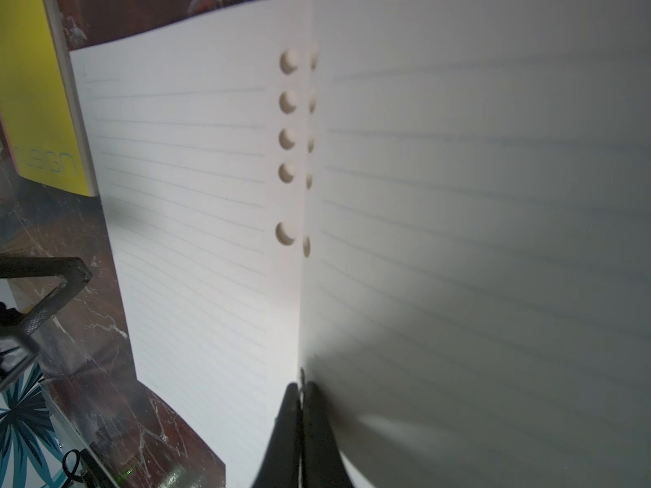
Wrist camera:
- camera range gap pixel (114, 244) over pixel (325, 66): 3.8 in
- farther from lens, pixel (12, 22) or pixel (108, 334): pixel (108, 334)
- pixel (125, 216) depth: 5.9 in
